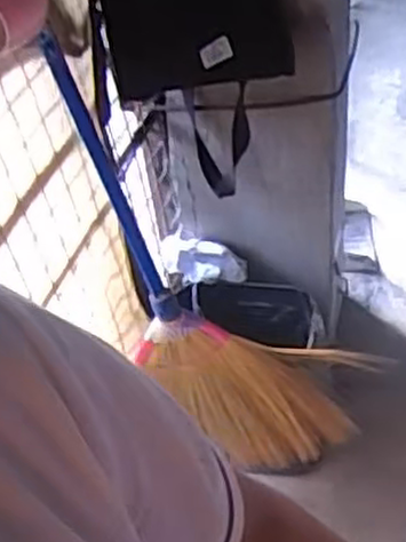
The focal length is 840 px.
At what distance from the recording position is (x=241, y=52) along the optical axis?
129.9cm

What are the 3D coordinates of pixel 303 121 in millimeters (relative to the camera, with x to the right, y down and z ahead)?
(177, -257, 1498)

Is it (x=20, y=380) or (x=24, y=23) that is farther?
(x=24, y=23)

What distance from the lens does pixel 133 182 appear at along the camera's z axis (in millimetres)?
1502

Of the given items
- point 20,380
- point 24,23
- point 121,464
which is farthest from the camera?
point 24,23

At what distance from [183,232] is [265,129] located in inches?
11.46

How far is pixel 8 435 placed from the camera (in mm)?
250

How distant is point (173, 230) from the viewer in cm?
170.2

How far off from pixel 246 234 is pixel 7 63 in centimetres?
77.8

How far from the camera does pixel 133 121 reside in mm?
1512

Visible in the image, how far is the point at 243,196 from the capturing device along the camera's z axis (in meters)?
1.683

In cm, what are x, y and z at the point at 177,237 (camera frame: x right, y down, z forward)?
(-4.9, -6.5, 169.4)

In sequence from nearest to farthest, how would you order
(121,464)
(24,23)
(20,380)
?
(20,380) → (121,464) → (24,23)

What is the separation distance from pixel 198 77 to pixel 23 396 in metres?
1.128

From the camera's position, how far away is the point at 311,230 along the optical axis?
5.732 feet

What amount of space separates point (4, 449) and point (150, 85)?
119.1 centimetres

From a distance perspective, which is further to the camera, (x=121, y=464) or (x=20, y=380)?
(x=121, y=464)

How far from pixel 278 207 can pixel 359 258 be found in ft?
1.941

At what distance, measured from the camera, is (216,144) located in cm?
157.4

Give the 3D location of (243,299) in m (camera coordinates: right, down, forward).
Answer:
(0.082, 0.058, 1.714)

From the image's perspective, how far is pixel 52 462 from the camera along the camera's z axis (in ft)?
0.848

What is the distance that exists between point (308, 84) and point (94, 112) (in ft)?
1.193
